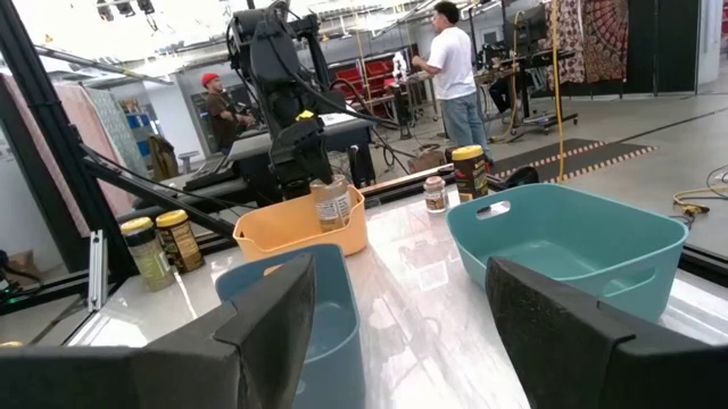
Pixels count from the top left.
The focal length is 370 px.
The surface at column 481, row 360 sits 30.3 cm from the camera.
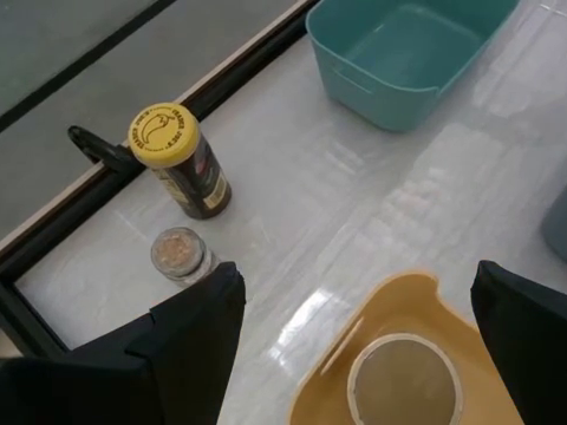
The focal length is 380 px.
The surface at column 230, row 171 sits 39.1 cm from the camera.
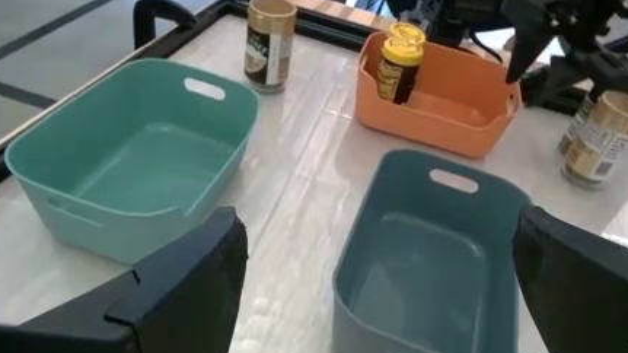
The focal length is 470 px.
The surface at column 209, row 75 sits 49.2 cm from the camera.
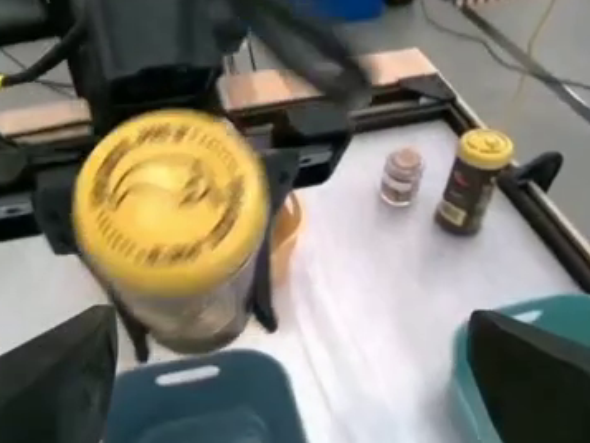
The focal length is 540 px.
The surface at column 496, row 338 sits 10.0 cm from the camera.
